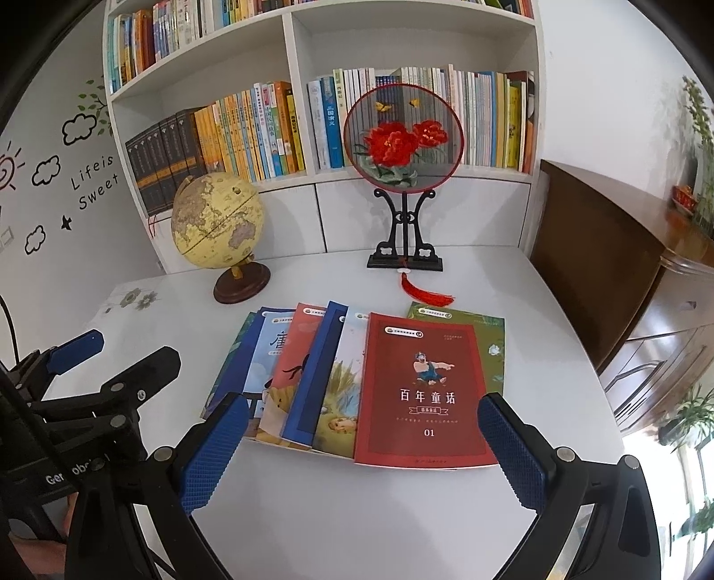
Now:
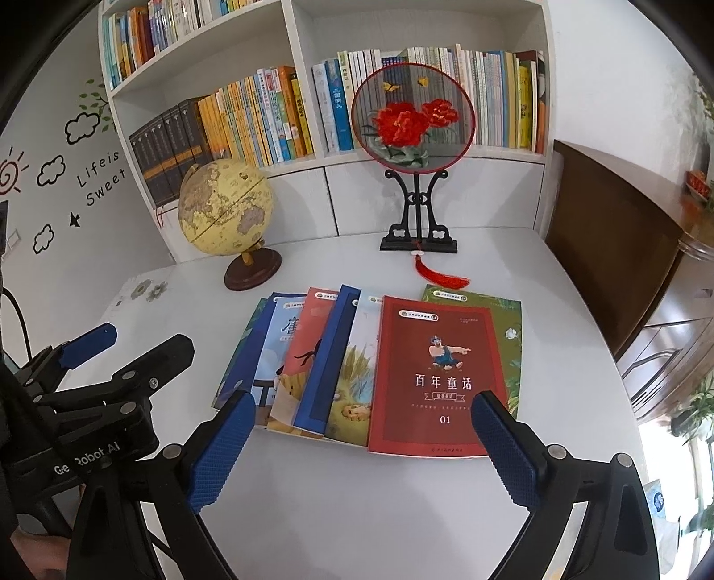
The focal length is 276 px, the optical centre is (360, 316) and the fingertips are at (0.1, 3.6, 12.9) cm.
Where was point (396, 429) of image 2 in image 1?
[381, 441]
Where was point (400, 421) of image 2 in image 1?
[385, 434]
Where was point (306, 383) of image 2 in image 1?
[294, 396]
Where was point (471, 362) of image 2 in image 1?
[454, 378]
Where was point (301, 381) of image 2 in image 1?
[289, 394]
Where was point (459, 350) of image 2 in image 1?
[443, 365]
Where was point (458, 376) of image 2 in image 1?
[441, 391]
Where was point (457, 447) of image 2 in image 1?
[441, 459]
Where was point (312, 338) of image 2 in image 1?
[300, 352]
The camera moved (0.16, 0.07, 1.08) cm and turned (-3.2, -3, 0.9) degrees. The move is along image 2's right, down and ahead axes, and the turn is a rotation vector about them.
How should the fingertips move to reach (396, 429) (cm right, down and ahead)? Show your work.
Same point in image 1: (381, 441)
Lens distortion: small
Corrected for the turn = (381, 441) rotated by (3.2, 3, -0.9) degrees = (397, 423)
Parallax in y = 423 - 429 = -6 px, too small to triangulate
Depth: about 28.5 cm
Right of the camera: about 3.9 cm
Down from the camera: about 12.4 cm
Offset = (right, down, depth) - fingertips = (3.9, 12.4, 28.5) - (0.1, 3.6, 12.9) = (3.8, 8.8, 15.6) cm
Between the fingers? no
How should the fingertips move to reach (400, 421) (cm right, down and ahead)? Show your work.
Same point in image 1: (385, 434)
Lens distortion: small
Corrected for the turn = (385, 434) rotated by (3.2, 3, -0.9) degrees = (401, 416)
Parallax in y = 416 - 421 = -5 px, too small to triangulate
Depth: about 29.1 cm
Right of the camera: about 4.5 cm
Down from the camera: about 11.7 cm
Offset = (right, down, depth) - fingertips = (4.5, 11.7, 29.1) - (0.1, 3.6, 12.9) = (4.4, 8.1, 16.2) cm
Between the fingers? no
